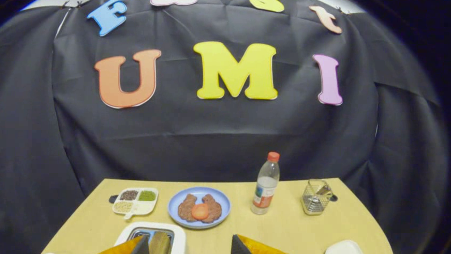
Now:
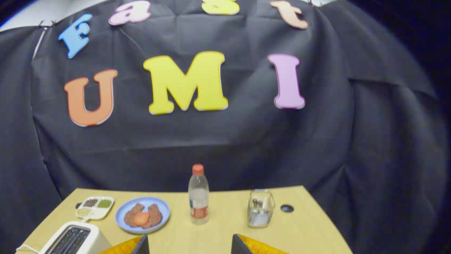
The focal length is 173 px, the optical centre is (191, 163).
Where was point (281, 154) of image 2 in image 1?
[318, 148]
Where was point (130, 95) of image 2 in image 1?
[175, 78]
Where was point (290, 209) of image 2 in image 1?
[335, 199]
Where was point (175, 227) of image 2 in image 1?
[236, 218]
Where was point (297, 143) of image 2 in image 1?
[332, 138]
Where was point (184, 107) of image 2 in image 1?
[235, 94]
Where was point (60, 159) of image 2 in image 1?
[85, 146]
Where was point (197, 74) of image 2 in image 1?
[249, 63]
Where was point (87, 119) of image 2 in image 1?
[123, 100]
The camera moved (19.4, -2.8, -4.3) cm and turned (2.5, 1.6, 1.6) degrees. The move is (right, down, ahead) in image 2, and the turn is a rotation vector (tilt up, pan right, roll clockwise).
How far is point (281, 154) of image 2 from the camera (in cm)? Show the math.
Same point in image 1: (318, 148)
Lens distortion: too large to triangulate
Depth by eye: about 79.0 cm
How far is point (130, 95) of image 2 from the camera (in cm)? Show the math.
Same point in image 1: (175, 78)
Lens distortion: too large to triangulate
Depth by eye: about 70.9 cm
